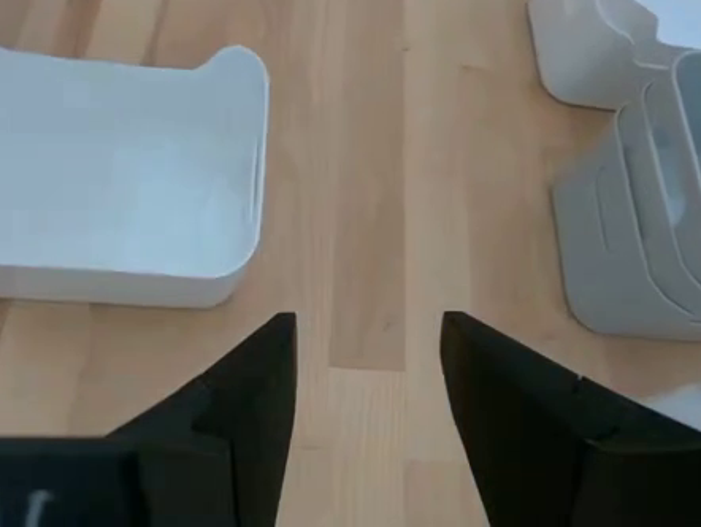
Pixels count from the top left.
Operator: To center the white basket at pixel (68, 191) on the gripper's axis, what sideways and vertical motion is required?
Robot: 16.3cm left, 2.5cm down
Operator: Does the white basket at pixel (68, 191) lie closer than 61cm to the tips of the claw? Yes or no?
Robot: yes
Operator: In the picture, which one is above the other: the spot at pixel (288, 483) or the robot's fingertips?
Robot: the robot's fingertips
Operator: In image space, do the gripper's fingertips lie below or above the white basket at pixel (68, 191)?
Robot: below
